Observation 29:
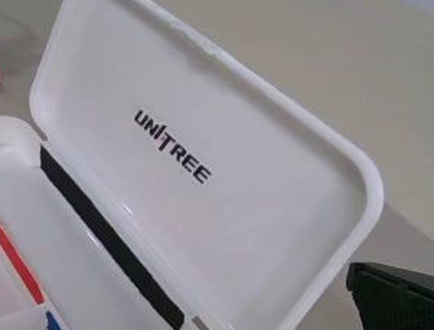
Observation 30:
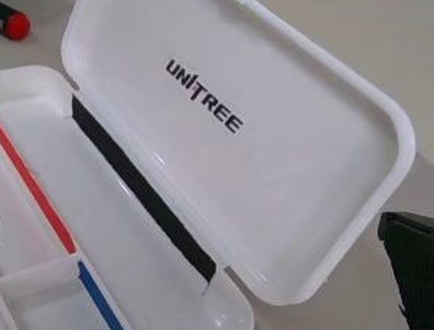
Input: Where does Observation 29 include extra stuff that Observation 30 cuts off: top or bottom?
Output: top
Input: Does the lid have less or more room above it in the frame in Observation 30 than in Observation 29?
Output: less
